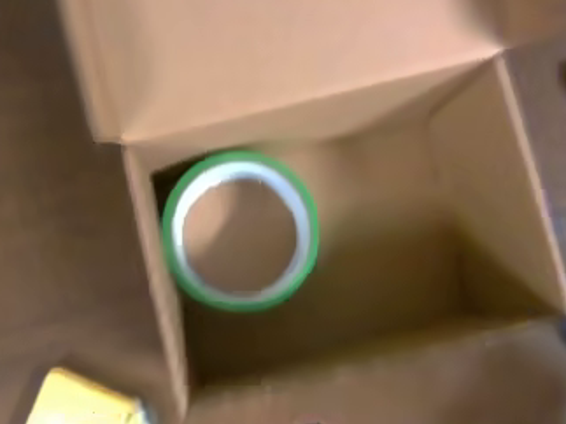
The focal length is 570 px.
[request] Judging by depth only, is the point at x=445, y=63 nearer to the viewer than the point at x=559, y=106? Reply YES or NO.
[reply] YES.
[request] Judging by depth only, is the point at x=2, y=11 nearer to the viewer than the point at x=302, y=30? Reply YES or NO.
[reply] NO.
[request] Judging by depth only, is the point at x=25, y=361 nearer to the viewer than the point at x=514, y=160? Reply YES or NO.
[reply] NO.
